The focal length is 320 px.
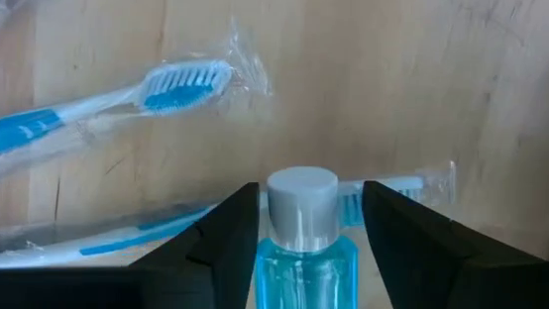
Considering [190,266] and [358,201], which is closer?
[190,266]

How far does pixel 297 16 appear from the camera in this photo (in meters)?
0.11

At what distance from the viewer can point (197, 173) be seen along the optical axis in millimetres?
124

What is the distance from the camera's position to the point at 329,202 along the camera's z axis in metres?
0.10

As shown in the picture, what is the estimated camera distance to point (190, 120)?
0.392 feet

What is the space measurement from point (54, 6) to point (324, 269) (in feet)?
0.42

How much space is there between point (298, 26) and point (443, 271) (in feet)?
0.29

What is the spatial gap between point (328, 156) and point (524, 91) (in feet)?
0.25

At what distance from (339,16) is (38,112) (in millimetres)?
114

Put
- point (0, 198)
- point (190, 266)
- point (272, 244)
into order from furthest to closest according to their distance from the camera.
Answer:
point (0, 198)
point (272, 244)
point (190, 266)

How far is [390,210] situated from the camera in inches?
3.33

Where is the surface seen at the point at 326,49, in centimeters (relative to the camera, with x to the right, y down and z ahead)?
(1.9, -3.8, 11.4)

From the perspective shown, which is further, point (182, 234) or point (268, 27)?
point (268, 27)

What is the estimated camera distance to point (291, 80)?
0.381 ft

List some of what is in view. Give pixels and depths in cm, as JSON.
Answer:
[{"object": "small blue bottle", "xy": [304, 256], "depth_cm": 9.9}]

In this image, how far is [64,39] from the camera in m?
0.12

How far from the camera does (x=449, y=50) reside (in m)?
0.11

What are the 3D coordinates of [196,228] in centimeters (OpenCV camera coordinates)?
(-1.7, 1.7, 7.4)
